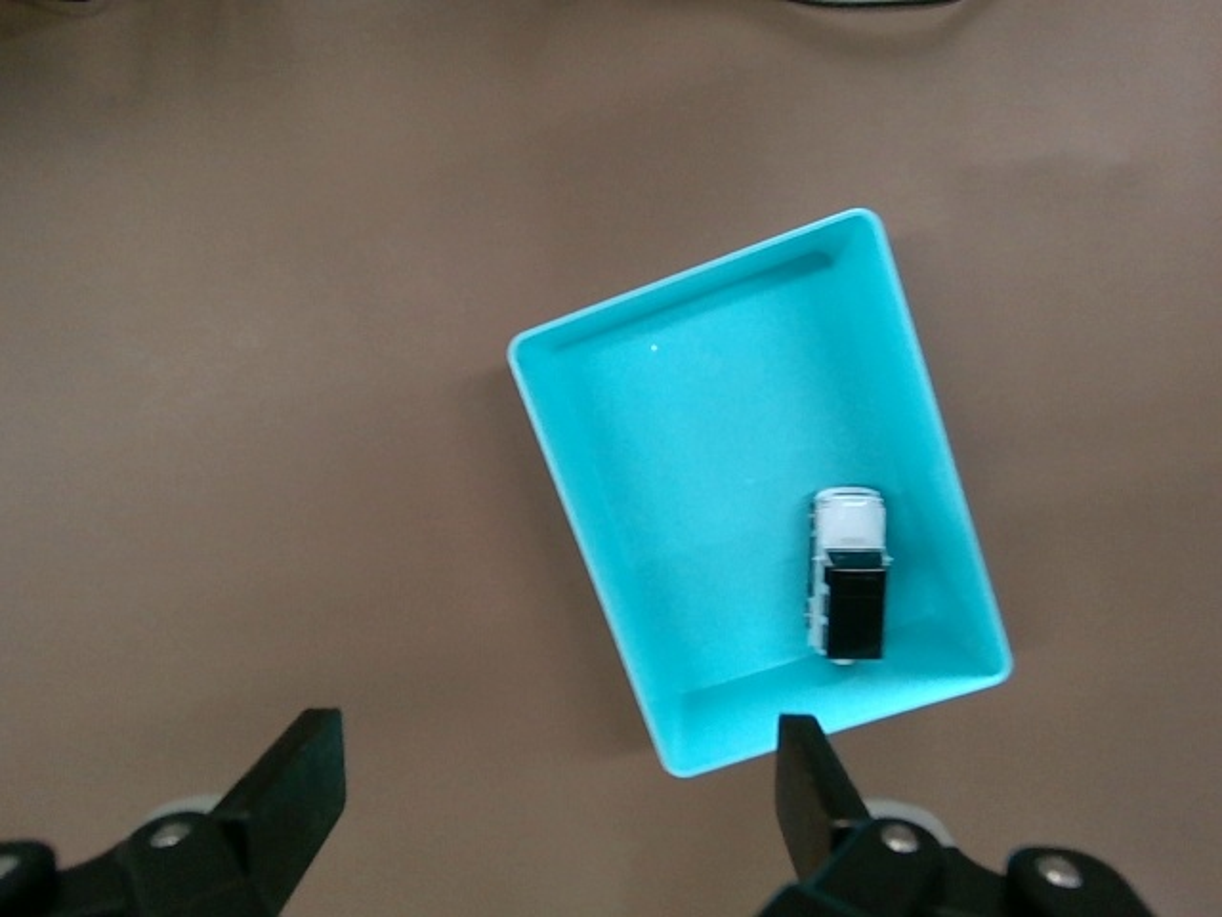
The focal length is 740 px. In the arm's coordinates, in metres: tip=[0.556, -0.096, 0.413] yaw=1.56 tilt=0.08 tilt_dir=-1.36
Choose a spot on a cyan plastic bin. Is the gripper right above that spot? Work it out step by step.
Cyan plastic bin: pixel (757, 381)
Where the gripper would land: (637, 466)
Gap right in the image: about 0.091 m
Gap up in the image: about 0.065 m
Image right, in the arm's axes = (cos(yaw), sin(yaw)) = (cos(1.56), sin(1.56)) = (0.011, 1.000)
Image up, in the arm's axes = (-sin(yaw), cos(yaw)) = (-1.000, 0.011)
Move = gap right * image right + gap up * image up = 0.091 * (0.011, 1.000) + 0.065 * (-1.000, 0.011) = (-0.064, 0.092) m
Target = tip + move = (0.556, -0.096) + (-0.064, 0.092) = (0.492, -0.004) m
Distance to move = sqrt((-0.064)^2 + 0.092^2) = 0.112 m
Lined up (within 0.02 m)? 0.112 >= 0.02, so no
